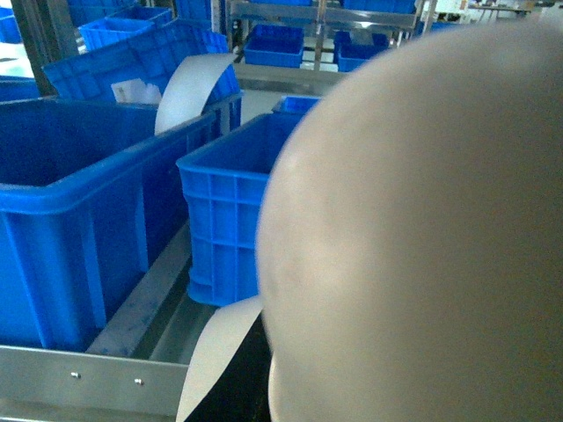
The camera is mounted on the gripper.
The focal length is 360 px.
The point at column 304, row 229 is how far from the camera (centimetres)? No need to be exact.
6 cm
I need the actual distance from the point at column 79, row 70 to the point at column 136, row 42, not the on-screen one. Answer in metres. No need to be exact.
0.13 m
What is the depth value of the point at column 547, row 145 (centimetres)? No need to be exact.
5 cm
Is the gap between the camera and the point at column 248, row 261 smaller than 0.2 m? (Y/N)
N
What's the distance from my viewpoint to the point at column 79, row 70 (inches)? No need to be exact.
28 in
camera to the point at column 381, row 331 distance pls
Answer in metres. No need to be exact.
0.05 m
